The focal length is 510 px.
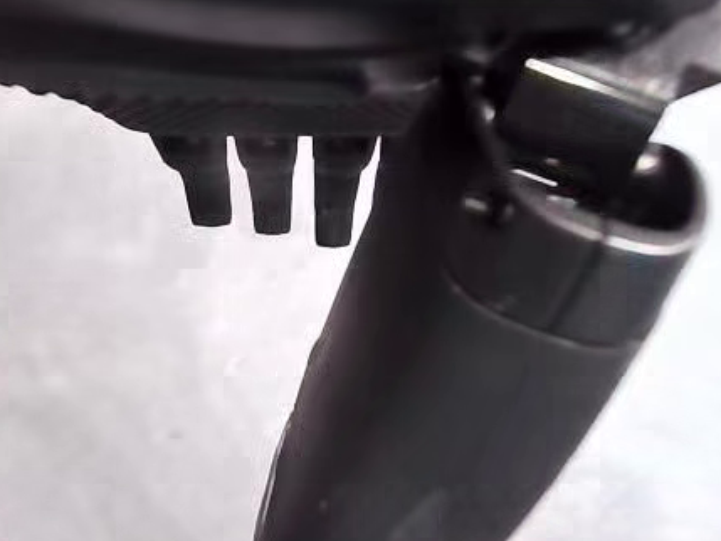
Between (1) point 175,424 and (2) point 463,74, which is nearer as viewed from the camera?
(2) point 463,74

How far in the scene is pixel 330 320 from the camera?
8.5 cm

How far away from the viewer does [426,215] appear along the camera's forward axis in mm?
62

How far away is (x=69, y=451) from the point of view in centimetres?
53.1

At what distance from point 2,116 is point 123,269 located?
169 mm

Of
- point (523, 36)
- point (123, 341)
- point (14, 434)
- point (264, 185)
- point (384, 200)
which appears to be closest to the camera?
point (523, 36)

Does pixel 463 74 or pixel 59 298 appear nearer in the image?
pixel 463 74

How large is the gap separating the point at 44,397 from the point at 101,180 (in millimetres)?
273

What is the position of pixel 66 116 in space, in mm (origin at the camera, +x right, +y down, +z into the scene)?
(-231, -121, 381)

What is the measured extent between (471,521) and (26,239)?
0.50m

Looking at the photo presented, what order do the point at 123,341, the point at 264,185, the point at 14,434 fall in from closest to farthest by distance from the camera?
the point at 264,185, the point at 123,341, the point at 14,434

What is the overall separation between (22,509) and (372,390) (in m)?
0.75

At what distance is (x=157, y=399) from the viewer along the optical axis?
0.44 m

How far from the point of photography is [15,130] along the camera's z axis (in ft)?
1.34

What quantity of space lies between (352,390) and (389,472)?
0.043ft

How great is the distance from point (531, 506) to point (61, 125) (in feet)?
1.42

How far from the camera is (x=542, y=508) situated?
325 millimetres

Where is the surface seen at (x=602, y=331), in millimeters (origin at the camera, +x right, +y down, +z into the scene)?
(27, 7, 57)

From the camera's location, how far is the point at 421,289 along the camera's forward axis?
6.3cm

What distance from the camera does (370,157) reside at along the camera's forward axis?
111 mm

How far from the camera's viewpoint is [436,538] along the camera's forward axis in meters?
0.08

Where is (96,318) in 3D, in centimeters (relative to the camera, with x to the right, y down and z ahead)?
(-23.7, 4.3, 44.2)
